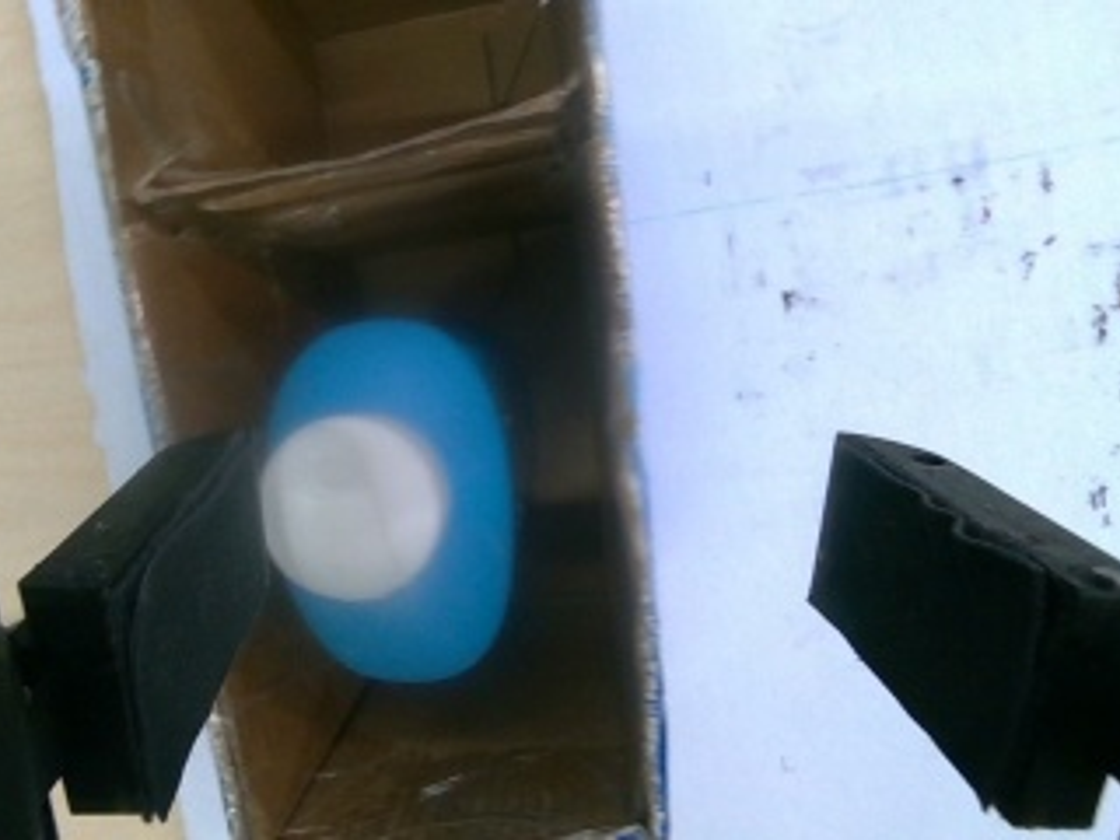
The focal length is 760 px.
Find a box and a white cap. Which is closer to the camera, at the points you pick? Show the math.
Box: at (418, 92), depth ≈ 30.4 cm
White cap: at (355, 498), depth ≈ 12.7 cm
Depths: 12.7 < 30.4
Closer: white cap
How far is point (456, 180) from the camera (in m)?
0.20
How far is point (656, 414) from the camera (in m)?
0.31
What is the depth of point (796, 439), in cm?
30.7
